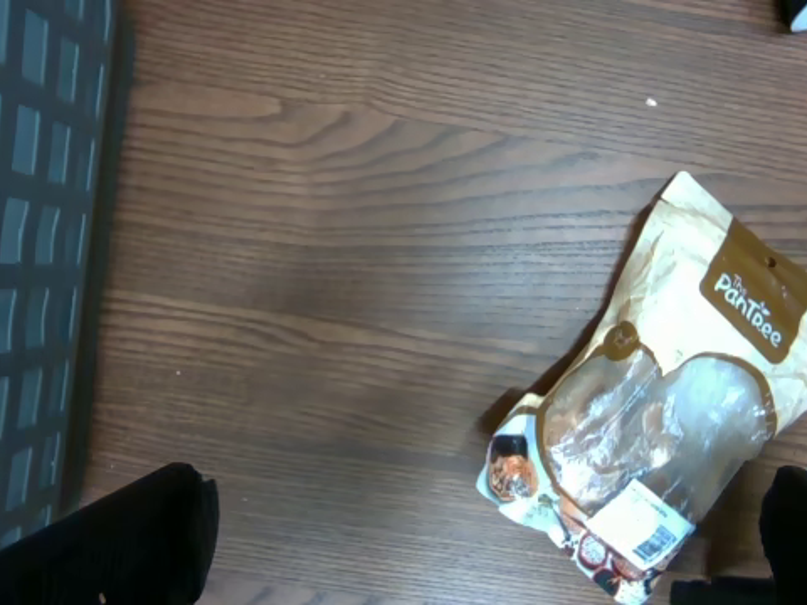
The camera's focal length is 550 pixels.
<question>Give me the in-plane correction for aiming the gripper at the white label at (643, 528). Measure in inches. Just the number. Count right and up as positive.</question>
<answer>3.8, -7.0</answer>
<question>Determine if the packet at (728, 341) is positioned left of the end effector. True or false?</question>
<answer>False</answer>
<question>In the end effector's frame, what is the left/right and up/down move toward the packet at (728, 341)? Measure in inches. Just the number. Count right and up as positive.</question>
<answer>5.7, -3.3</answer>
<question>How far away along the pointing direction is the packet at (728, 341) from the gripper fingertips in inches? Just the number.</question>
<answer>7.8</answer>
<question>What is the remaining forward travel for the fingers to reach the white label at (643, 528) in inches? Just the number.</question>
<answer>5.9</answer>
